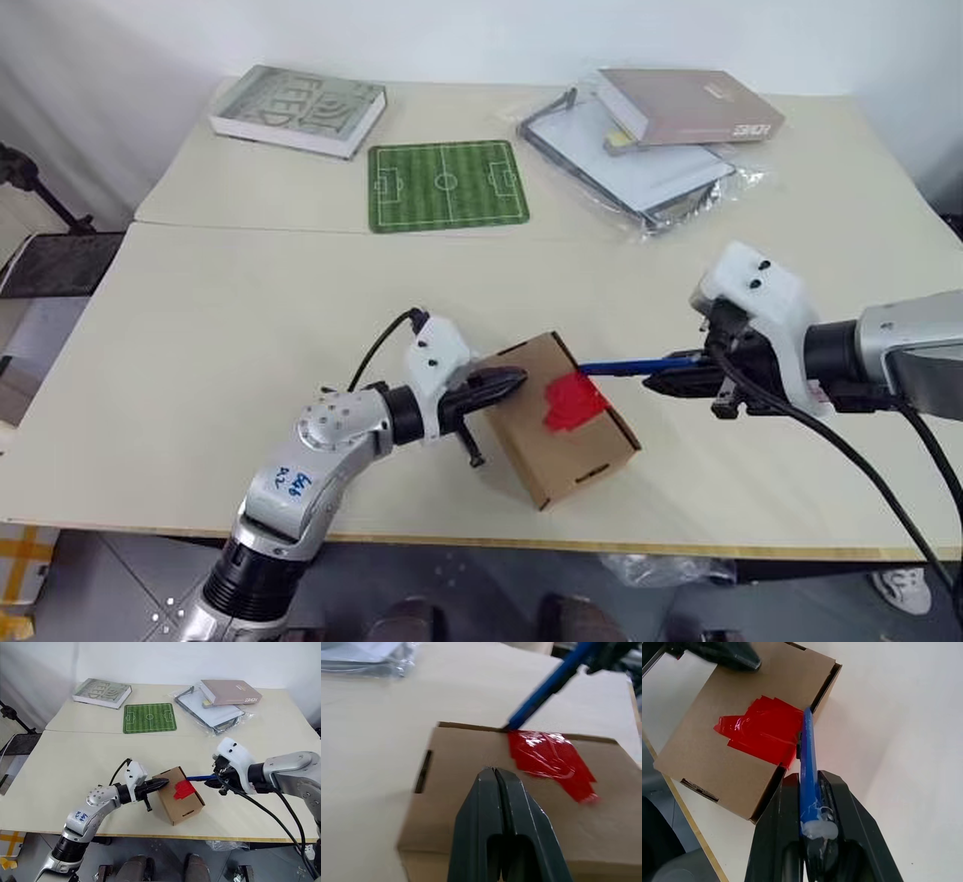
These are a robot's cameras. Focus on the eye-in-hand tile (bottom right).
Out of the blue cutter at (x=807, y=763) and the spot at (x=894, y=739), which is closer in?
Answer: the blue cutter at (x=807, y=763)
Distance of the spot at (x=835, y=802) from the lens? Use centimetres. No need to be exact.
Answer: 7 cm
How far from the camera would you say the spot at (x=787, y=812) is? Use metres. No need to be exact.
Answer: 0.07 m
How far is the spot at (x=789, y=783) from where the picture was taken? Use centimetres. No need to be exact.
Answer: 8 cm
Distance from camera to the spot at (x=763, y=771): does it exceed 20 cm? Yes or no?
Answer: no
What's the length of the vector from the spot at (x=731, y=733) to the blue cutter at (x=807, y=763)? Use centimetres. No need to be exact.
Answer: 8 cm
